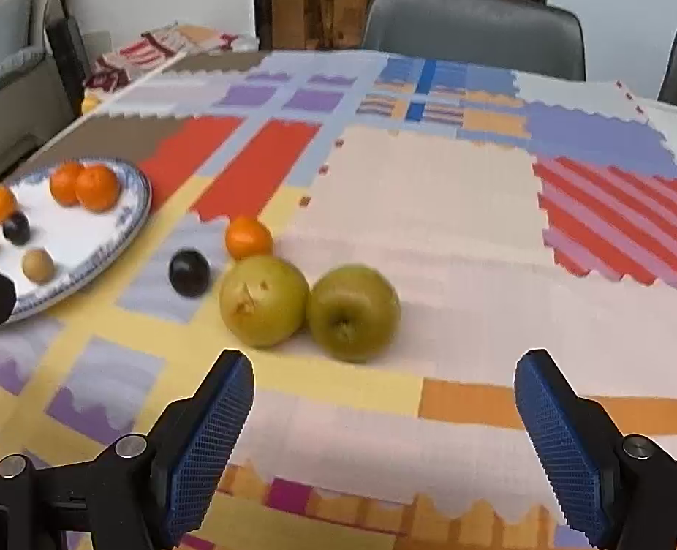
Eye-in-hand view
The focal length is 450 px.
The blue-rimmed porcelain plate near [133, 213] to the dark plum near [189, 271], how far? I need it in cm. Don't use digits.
ten centimetres
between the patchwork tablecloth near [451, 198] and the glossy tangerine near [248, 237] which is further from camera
the patchwork tablecloth
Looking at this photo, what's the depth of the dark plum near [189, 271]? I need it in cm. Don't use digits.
twenty-seven centimetres
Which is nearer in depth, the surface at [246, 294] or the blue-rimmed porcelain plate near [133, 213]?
the surface at [246, 294]
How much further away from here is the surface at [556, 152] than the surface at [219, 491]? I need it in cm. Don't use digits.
twenty-two centimetres
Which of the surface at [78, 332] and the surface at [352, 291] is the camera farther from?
the surface at [78, 332]
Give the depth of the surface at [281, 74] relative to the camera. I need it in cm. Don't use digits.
fifty-seven centimetres
